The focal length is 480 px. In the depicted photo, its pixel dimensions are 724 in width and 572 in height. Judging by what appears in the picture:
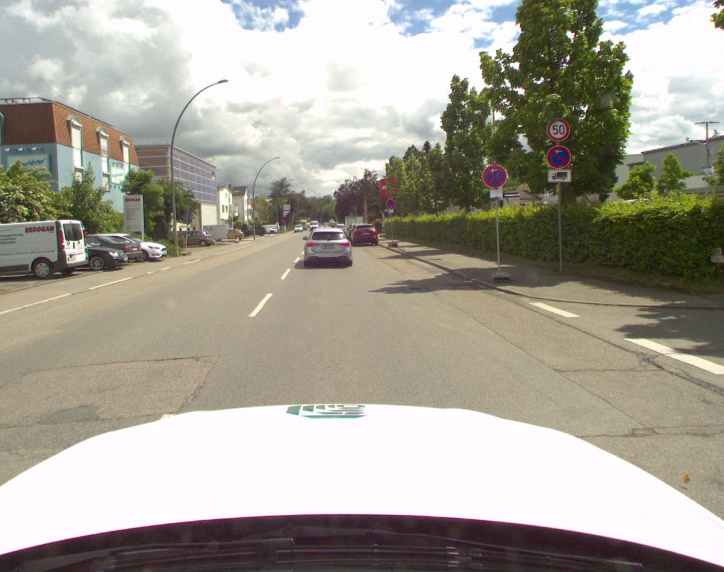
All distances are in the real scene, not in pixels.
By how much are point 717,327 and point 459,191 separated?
17.2m

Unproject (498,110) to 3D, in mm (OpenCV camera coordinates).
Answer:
(4047, -5205, 14348)

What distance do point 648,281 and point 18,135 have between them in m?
37.5

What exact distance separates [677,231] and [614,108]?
4.65 m

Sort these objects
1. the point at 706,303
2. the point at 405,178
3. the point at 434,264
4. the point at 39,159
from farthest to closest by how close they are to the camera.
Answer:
1. the point at 405,178
2. the point at 39,159
3. the point at 434,264
4. the point at 706,303

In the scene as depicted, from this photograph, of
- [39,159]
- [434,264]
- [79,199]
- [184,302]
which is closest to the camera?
[184,302]

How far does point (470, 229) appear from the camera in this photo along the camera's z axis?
2222cm

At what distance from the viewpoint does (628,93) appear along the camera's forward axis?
13.6 metres

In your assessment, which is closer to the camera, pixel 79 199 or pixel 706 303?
pixel 706 303

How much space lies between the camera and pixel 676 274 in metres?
10.3

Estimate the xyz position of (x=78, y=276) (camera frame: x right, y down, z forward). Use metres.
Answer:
(-10.15, -0.30, 16.56)

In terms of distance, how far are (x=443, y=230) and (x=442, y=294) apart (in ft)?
57.9

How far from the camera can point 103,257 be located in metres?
18.1

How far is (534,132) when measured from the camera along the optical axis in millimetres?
14736

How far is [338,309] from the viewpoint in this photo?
8857 millimetres

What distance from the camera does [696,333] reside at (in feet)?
22.4

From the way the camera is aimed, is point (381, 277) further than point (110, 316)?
Yes

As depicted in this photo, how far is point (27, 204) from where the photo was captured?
21786 millimetres

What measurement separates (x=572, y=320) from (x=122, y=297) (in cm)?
973

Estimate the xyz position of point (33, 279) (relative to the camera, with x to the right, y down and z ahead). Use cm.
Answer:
(-1148, -20, 1604)

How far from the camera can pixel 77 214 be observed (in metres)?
25.7

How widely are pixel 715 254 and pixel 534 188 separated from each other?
6472mm

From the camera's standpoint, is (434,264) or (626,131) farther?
(434,264)
